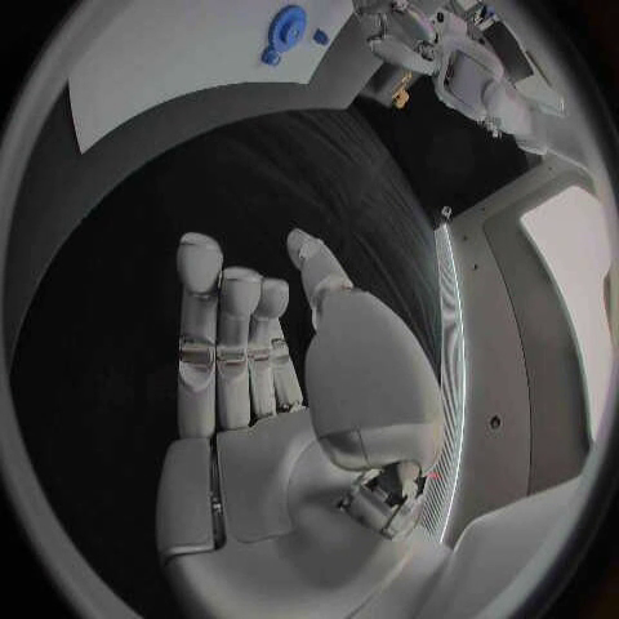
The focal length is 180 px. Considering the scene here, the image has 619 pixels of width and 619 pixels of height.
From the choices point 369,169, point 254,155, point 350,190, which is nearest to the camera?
point 254,155

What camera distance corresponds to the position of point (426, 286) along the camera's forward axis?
55.46 inches

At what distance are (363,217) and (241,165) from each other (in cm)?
75.1

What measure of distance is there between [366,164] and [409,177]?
4.415ft

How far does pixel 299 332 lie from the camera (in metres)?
0.591

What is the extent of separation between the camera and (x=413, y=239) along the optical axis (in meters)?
1.502

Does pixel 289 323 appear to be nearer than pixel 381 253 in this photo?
Yes

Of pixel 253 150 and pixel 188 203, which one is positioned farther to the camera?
pixel 253 150

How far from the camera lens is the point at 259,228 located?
1.960ft

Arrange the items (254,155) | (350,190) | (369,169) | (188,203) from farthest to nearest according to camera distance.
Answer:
1. (369,169)
2. (350,190)
3. (254,155)
4. (188,203)

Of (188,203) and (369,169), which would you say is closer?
(188,203)

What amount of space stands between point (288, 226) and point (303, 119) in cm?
84.8

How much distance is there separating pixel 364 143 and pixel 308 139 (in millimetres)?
957

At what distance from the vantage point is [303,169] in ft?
2.647

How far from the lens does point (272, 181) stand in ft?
2.220

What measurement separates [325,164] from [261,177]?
50.1 cm

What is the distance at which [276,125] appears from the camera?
2.548 ft

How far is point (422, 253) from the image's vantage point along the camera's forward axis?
157.6cm

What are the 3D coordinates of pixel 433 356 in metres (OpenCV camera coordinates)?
(1.079, 0.322, 1.197)

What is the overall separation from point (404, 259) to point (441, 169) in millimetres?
1786

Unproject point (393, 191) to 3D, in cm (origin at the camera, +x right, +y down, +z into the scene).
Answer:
(93.3, -98.1, 152.3)

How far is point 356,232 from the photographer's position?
36.51 inches

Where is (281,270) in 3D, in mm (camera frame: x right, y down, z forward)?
(-82, -110, 612)
